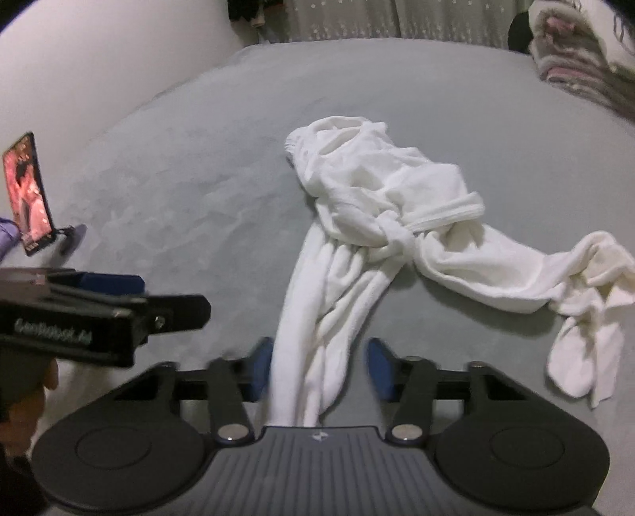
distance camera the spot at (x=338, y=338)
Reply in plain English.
Looks like 15.7 cm.

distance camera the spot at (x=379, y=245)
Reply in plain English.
Looks like 17.3 cm.

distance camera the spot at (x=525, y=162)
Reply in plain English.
Looks like 24.6 cm.

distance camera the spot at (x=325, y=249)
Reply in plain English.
Looks like 19.2 cm.

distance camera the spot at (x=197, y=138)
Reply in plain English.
Looks like 42.1 cm.

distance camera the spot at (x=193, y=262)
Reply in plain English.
Looks like 22.6 cm.

